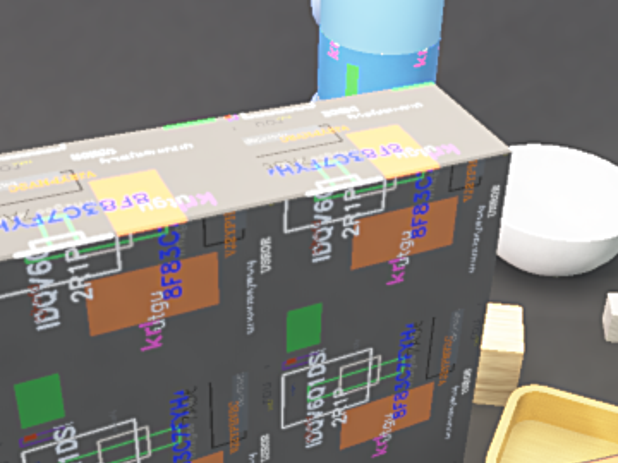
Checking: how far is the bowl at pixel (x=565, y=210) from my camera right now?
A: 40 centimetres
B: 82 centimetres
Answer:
B
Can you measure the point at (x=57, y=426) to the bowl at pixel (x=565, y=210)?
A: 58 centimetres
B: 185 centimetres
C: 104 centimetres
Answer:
A
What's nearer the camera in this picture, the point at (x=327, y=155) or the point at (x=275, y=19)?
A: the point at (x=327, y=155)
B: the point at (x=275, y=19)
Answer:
A
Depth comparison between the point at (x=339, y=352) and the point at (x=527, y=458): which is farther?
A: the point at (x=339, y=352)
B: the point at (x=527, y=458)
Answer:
B
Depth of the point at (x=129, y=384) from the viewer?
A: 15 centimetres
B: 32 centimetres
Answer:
B
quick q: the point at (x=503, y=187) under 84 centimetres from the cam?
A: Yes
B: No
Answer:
A
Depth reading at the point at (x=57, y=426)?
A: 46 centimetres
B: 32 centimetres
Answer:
B
